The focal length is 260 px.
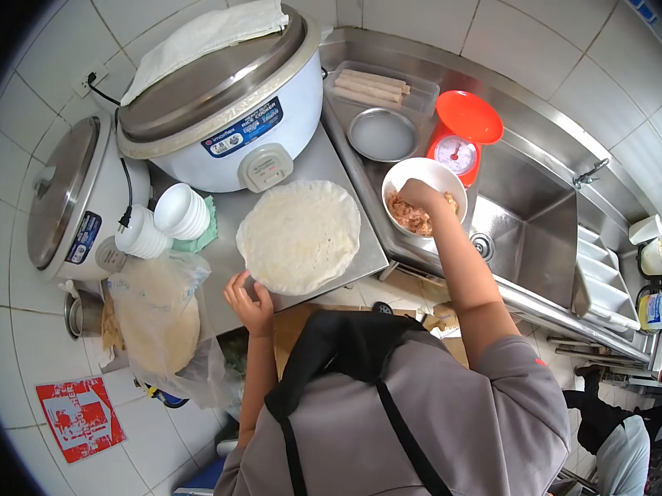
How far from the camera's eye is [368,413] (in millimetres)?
207

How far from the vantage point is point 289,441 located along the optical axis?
191 millimetres

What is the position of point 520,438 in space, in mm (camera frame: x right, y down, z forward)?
(154, 161, 120)

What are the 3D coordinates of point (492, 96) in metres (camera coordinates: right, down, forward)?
(0.514, -0.503, 0.593)

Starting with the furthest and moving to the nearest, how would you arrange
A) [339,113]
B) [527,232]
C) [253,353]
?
[527,232]
[339,113]
[253,353]

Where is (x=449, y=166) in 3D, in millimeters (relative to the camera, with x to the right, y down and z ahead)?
(293, -209, 564)

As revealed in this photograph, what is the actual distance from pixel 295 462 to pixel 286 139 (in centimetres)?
48.2

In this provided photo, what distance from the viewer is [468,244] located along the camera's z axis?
1.180 feet

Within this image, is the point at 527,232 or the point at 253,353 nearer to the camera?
the point at 253,353

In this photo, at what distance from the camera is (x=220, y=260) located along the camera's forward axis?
0.613 m

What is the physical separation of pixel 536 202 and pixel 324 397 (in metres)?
1.057

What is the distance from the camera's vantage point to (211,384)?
391 mm

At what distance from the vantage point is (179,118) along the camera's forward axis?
11.33 inches

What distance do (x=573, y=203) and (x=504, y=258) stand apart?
1.254 feet

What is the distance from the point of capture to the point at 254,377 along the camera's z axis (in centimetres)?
41.0

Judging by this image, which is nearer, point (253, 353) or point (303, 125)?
point (253, 353)

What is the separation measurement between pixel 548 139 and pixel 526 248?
46.4 centimetres

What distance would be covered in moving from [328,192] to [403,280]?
0.889 meters

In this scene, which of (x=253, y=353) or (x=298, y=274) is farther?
(x=298, y=274)

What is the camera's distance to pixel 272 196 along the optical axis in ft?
1.793

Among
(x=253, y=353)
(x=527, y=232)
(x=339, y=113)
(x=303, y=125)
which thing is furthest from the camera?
(x=527, y=232)

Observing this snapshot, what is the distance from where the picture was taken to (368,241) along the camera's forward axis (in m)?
0.505

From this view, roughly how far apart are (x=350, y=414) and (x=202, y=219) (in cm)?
46.2
